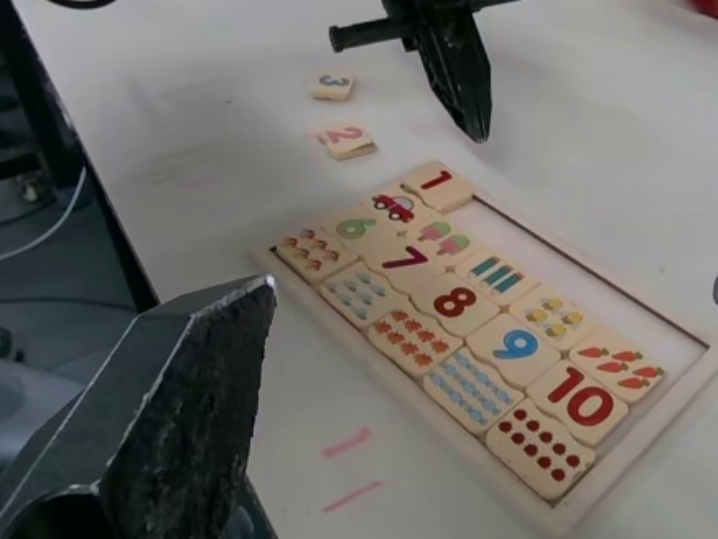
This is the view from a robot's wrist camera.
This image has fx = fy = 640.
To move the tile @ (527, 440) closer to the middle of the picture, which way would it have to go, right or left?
left
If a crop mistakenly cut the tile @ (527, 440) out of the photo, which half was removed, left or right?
right
